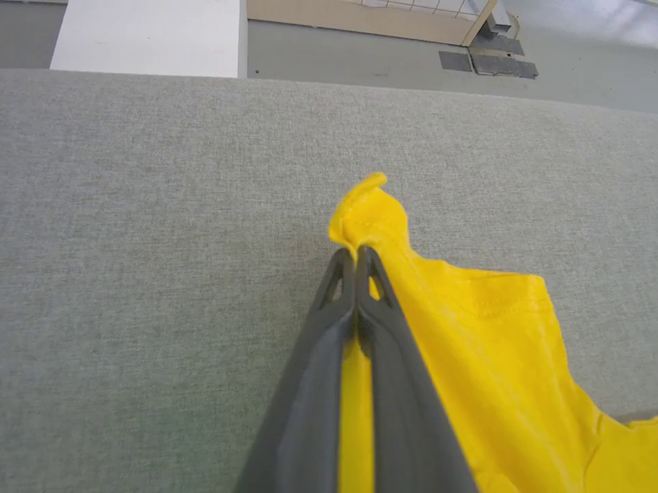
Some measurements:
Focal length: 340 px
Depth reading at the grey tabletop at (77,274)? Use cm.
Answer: From the lens, the grey tabletop at (77,274) is about 13.0 cm away.
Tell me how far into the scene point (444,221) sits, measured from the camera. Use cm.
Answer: Judging by eye, point (444,221) is 16.6 cm from the camera.
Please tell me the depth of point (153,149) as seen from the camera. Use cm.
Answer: The distance from the camera to point (153,149) is 15.3 cm.
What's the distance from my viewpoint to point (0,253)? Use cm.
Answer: Looking through the camera, point (0,253) is about 12.7 cm away.
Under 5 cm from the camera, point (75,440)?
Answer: no
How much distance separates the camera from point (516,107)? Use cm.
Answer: In this image, the depth of point (516,107) is roughly 21.2 cm.
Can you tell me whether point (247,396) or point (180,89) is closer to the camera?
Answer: For point (247,396) versus point (180,89), closer to the camera is point (247,396).
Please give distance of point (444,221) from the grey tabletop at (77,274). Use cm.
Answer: Taking depth into account, point (444,221) and the grey tabletop at (77,274) are 16.0 cm apart.
